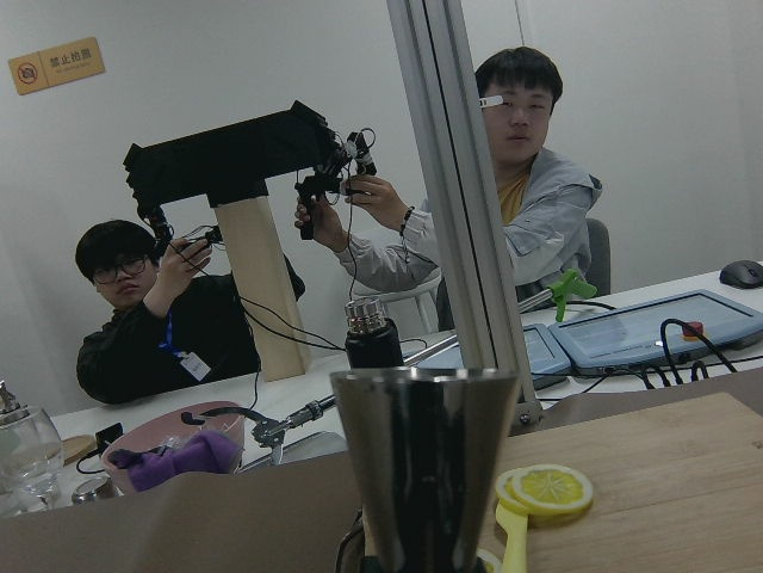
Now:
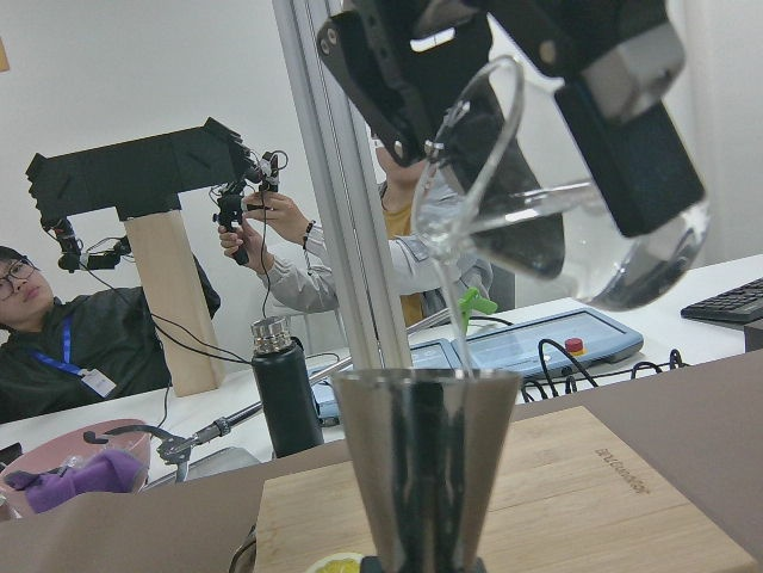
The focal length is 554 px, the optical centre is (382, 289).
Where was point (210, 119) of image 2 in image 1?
[296, 102]
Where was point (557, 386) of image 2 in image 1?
[681, 372]
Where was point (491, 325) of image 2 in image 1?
[591, 310]
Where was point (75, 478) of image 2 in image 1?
[174, 457]
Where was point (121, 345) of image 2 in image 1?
[216, 329]
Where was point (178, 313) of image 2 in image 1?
[266, 298]
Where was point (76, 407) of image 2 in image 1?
[174, 389]
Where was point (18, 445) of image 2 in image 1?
[119, 425]
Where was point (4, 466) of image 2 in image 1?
[108, 444]
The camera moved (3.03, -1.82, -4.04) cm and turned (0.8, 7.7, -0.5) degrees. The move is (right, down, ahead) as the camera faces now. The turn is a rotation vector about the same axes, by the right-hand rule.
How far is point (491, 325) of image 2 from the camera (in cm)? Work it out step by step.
Same point in image 1: (591, 310)
Lens distortion: small
Corrected for the turn = (591, 310) rotated by (-0.8, -7.7, 0.5) degrees = (509, 318)
Disparity in x = 509 − 491 = 18 px
Pixels from centre = 509 − 382 = 127 px
Depth = (focal length × move right − pixels from centre × move ahead) ÷ disparity = (554 × 3.03 − 127 × (-4.04)) ÷ 18 = (1678.62 − (-513.08)) ÷ 18 = 2191.7 ÷ 18 = 121.8 cm
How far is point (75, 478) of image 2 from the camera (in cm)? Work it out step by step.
Same point in image 1: (174, 457)
Lens distortion: small
Corrected for the turn = (174, 457) rotated by (-0.8, -7.7, 0.5) degrees = (81, 474)
Disparity in x = 81 − 75 = 6 px, too small to triangulate
Depth by eye ≈ 68.6 cm
